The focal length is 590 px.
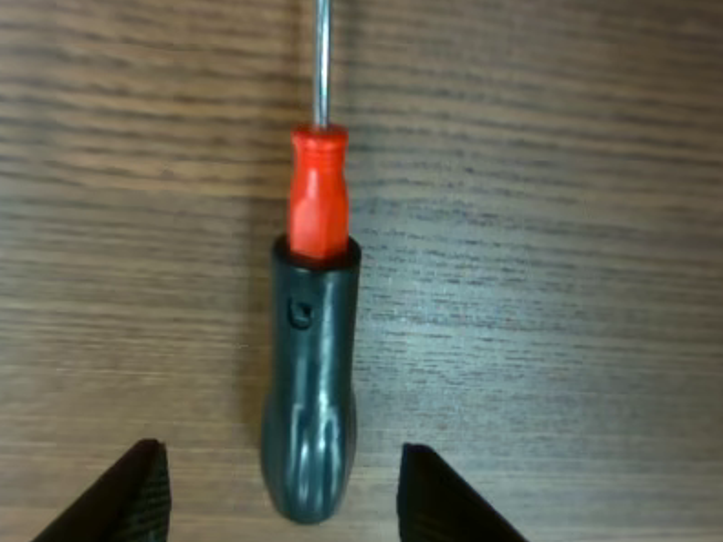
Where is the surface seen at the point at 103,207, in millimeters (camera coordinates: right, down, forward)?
(-51, -13, 111)

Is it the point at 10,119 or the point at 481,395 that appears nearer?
the point at 10,119

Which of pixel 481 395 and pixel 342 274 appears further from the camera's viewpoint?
pixel 481 395

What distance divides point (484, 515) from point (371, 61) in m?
0.08

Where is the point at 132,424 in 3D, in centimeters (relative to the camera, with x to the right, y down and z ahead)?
(-5.6, 3.8, 14.1)

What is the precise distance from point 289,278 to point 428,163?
0.04m

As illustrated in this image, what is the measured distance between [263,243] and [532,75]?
62mm

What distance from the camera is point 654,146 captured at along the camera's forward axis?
0.13 meters

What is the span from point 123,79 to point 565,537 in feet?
0.63

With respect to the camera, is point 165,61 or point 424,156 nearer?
point 165,61

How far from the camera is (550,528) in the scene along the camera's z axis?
20.0 cm

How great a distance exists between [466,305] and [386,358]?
0.02 meters

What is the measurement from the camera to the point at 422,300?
0.459 feet

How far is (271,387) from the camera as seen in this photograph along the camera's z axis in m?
0.13

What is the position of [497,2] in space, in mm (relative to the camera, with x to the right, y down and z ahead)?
(24, -48, 108)

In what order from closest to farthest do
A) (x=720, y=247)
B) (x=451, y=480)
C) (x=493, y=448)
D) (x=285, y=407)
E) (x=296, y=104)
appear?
1. (x=451, y=480)
2. (x=296, y=104)
3. (x=285, y=407)
4. (x=720, y=247)
5. (x=493, y=448)

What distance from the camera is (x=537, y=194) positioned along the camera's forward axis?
0.13 m

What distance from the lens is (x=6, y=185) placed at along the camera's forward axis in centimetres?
10.4

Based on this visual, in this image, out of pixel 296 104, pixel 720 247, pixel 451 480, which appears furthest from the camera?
pixel 720 247

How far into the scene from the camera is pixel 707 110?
0.428 ft

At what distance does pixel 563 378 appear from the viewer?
16.4cm

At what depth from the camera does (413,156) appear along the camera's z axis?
12.0cm

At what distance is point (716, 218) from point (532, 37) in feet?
0.22
